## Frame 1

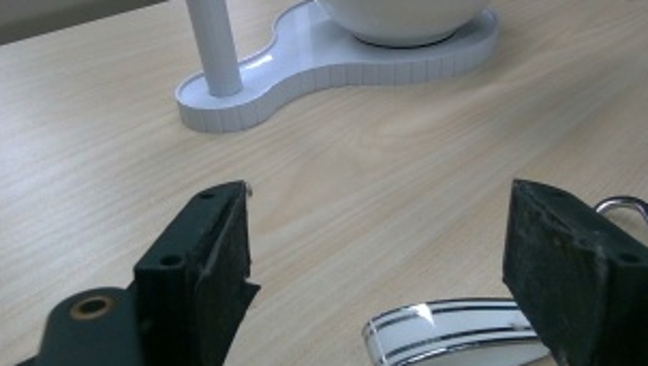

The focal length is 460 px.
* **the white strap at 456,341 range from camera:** 12 cm
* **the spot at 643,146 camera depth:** 22 cm
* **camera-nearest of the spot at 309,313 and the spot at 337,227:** the spot at 309,313
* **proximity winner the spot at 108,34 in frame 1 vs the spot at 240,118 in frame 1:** the spot at 240,118 in frame 1
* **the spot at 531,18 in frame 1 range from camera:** 37 cm
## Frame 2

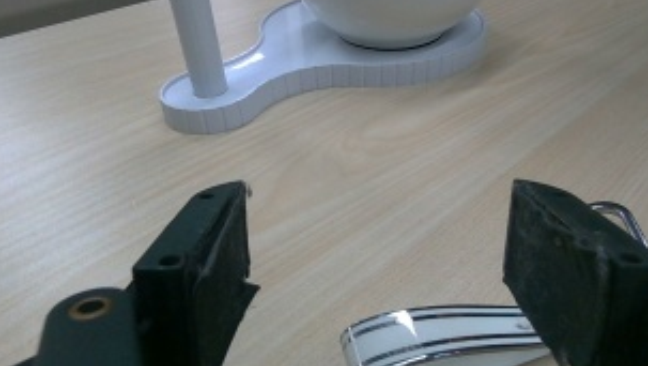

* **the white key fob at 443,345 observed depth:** 12 cm
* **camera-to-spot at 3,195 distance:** 22 cm
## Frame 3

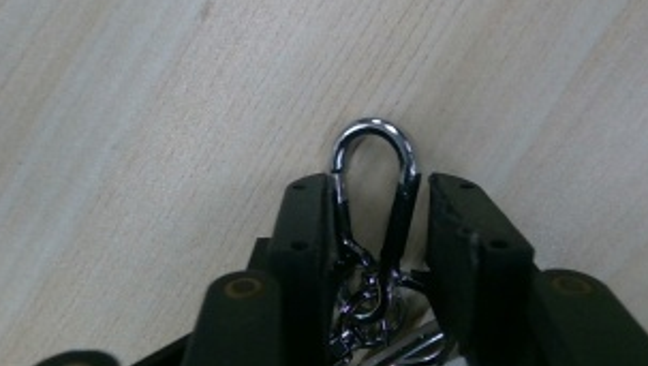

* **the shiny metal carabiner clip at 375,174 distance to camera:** 11 cm
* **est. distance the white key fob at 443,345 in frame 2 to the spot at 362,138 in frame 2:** 14 cm
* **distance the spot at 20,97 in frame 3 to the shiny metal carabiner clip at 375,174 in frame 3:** 8 cm
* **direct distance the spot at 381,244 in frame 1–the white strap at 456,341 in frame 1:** 6 cm
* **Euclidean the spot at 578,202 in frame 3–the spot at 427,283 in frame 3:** 5 cm
